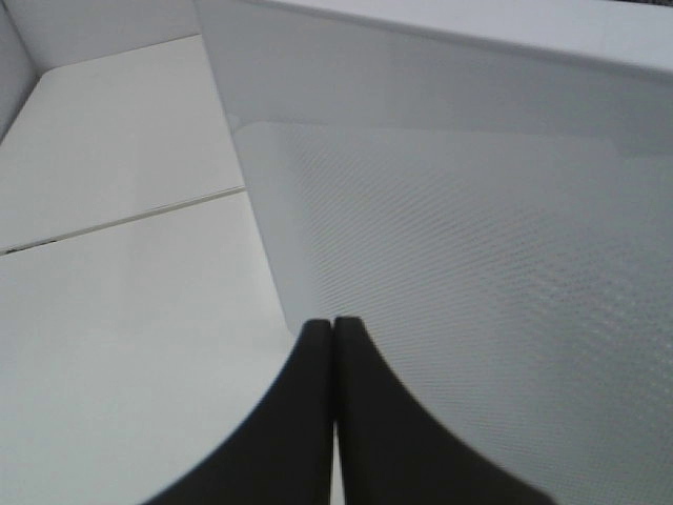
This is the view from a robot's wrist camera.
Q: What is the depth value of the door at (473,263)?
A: about 0.182 m
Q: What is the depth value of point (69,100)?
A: about 0.913 m
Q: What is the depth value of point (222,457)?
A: about 0.070 m
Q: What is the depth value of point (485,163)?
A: about 0.155 m
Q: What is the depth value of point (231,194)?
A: about 0.596 m
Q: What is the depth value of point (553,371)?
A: about 0.178 m
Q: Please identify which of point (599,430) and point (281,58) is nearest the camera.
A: point (599,430)
